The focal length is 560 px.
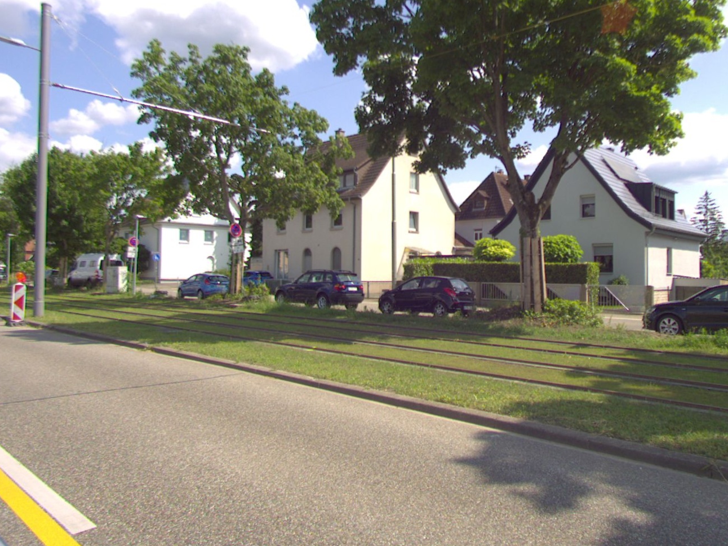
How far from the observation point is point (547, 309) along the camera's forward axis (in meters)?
16.1

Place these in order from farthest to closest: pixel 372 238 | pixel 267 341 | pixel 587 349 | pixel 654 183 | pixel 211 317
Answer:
1. pixel 372 238
2. pixel 654 183
3. pixel 211 317
4. pixel 267 341
5. pixel 587 349

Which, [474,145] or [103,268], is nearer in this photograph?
[474,145]

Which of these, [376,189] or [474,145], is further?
[376,189]

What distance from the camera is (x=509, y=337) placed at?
13196mm

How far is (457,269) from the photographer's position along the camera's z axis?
91.9 feet

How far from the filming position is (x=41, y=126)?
1942 cm

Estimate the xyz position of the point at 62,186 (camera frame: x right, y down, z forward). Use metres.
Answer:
(-23.07, -6.59, 46.02)

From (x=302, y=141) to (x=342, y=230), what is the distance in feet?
35.8

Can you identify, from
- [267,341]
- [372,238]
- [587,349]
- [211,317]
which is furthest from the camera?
[372,238]

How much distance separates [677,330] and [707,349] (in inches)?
99.0

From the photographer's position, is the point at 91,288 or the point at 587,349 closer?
the point at 587,349

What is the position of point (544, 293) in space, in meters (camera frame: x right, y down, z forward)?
(5.37, 0.59, 16.23)

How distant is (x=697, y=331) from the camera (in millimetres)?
12912

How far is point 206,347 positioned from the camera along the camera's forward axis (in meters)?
11.6

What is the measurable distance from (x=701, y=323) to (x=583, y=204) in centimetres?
1748

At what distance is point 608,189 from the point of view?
27.8 meters

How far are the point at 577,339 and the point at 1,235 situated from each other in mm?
64764

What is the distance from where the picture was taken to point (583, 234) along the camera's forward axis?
2901 cm

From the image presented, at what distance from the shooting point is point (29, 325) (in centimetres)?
1751

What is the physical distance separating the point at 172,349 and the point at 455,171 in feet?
41.4

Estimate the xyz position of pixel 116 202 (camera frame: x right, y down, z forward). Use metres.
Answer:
(-16.63, -4.70, 40.10)

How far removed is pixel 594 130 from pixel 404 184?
26168 millimetres
